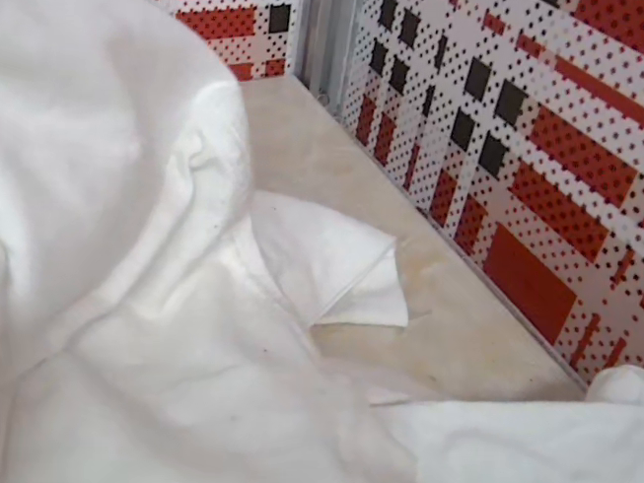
The nearer to the camera, of the point at <605, 231> and the point at <262, 284>, is the point at <262, 284>.
The point at <479, 481> appears at a camera distance of 9.0in.
In terms of distance to the camera, between the point at <80, 63> and the point at <180, 172> the larger belongs to the point at <180, 172>.
For the point at <120, 363> versus the point at <411, 351>, closer to the camera is the point at <120, 363>.
A string stretched from the point at <605, 231> to the point at <411, 351> would measure 4.9in.
Measured in 3D, the distance from the point at <120, 363> to the point at <262, 284> is 2.5in.
Measured in 3D, the distance from the point at <80, 63> to the point at <180, 172> is 2.5in.
